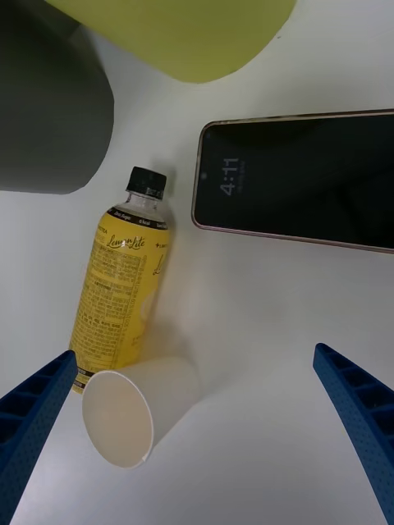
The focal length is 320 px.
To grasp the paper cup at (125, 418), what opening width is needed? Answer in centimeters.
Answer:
5.9
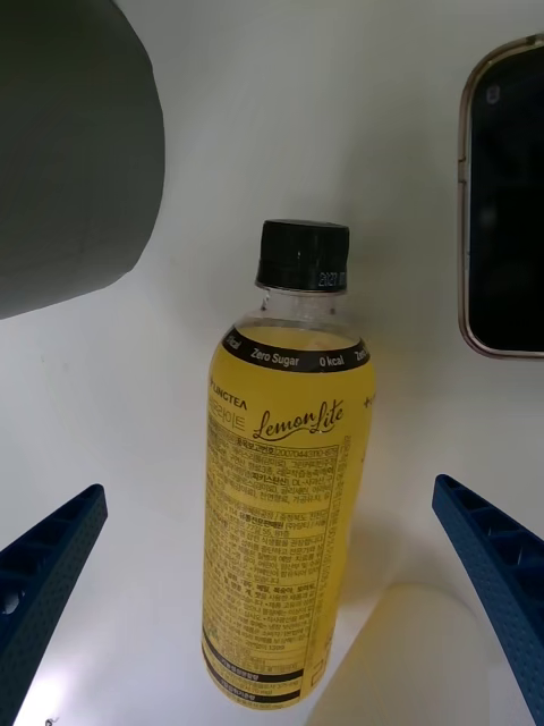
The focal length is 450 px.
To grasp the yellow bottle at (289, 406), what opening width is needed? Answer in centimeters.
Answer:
5.8
